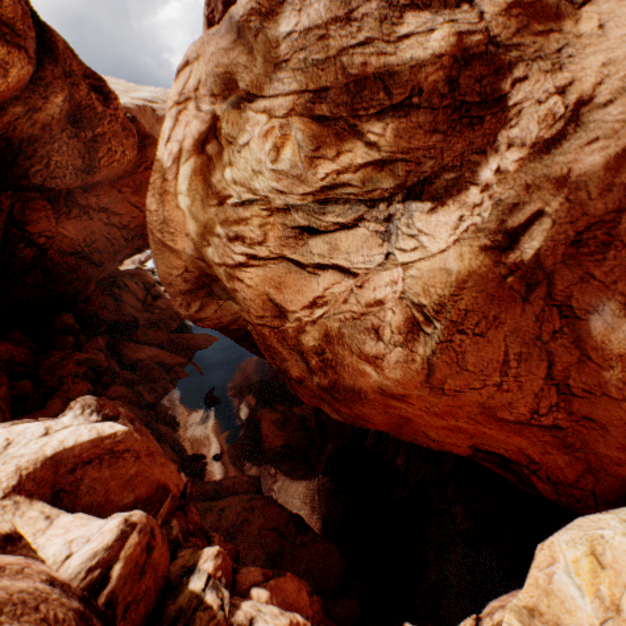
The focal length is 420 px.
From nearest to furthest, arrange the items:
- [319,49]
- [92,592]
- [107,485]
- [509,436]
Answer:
[92,592]
[107,485]
[509,436]
[319,49]

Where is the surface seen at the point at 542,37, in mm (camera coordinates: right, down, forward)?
(7496, -9006, 13537)

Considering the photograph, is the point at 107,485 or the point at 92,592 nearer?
the point at 92,592

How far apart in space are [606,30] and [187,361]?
41.8 metres

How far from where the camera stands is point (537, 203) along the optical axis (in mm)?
12701

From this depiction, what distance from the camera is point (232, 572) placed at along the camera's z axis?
11.7 meters

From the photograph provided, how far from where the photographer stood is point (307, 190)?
1570 centimetres

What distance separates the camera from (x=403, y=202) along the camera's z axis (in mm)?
14814

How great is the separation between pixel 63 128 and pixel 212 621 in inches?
1180

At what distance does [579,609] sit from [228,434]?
29.5 meters

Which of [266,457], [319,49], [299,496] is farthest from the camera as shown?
[266,457]

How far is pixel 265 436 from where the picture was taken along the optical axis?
115 ft

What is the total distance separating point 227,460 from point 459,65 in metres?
29.6

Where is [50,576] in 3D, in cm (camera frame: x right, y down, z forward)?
(-305, 307, 501)

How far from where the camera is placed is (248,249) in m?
16.6

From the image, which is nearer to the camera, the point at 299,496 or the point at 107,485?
the point at 107,485

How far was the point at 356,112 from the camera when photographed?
15.2 m

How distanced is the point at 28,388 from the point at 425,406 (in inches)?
1026

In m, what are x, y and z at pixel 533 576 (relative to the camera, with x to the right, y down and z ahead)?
(5.74, 6.85, 10.96)

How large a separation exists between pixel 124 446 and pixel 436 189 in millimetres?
12649

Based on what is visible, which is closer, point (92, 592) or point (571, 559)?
point (92, 592)

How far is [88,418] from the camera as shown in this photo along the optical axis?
11661 mm

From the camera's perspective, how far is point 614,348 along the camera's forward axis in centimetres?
1230
